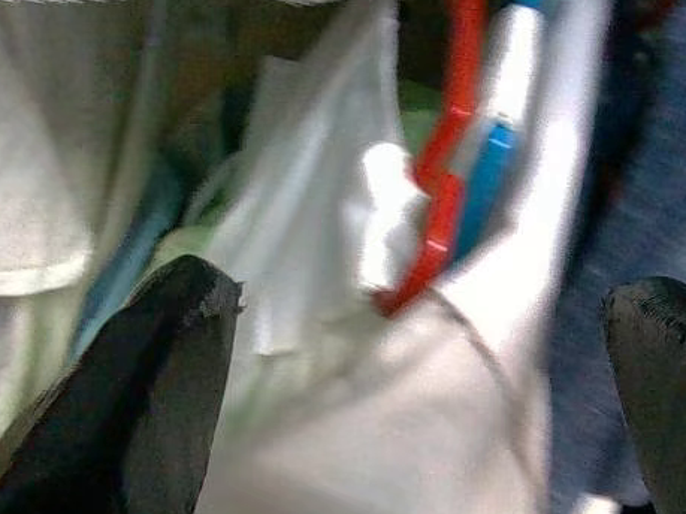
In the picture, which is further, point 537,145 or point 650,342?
point 537,145

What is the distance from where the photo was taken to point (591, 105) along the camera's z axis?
0.152m

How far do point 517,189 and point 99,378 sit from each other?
10.5cm

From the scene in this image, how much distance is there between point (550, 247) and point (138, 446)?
3.87 inches

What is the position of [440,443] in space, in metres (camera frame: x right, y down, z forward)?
(0.019, 0.036, 0.115)

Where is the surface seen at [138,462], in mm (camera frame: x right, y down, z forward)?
(-21, 22, 64)

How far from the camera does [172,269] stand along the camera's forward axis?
0.096 meters

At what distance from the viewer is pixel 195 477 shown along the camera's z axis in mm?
84

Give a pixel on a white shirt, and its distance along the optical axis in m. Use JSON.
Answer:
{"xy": [384, 510], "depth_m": 0.110}

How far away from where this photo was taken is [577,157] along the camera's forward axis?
0.141 metres

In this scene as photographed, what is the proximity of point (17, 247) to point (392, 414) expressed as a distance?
231 mm

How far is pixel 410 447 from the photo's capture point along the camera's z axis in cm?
11.5

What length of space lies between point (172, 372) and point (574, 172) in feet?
0.349

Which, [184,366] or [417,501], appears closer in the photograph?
[184,366]

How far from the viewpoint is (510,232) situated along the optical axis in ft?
0.438

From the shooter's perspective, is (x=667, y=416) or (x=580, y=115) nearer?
(x=667, y=416)

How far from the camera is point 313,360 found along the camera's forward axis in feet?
0.638

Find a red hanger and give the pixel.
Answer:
(449, 135)

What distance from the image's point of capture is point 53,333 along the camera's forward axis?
1.254 ft
